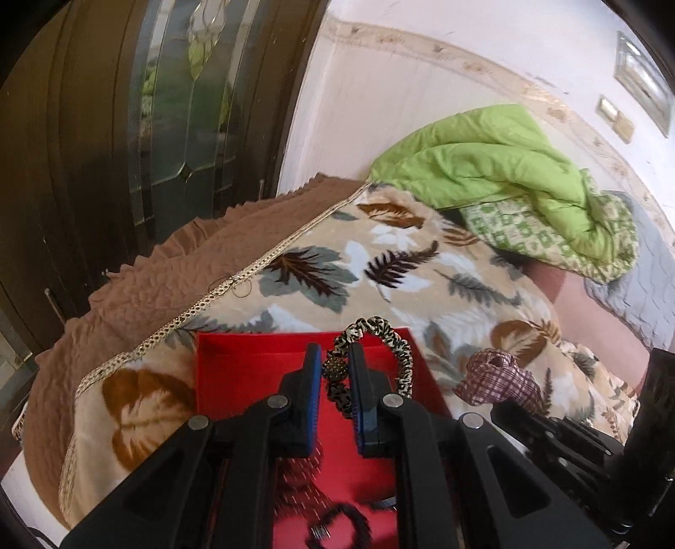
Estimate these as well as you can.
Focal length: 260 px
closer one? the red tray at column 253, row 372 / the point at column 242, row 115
The red tray at column 253, row 372, I think.
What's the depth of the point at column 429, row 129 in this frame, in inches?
Approximately 24 in.
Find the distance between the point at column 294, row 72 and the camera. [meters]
It's roughly 0.64 m from the lens.
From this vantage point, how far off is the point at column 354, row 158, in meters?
The point at column 354, row 158 sits about 0.86 m away.
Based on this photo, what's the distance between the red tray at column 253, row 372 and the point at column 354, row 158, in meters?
Approximately 0.83 m.
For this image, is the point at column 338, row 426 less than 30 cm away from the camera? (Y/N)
Y
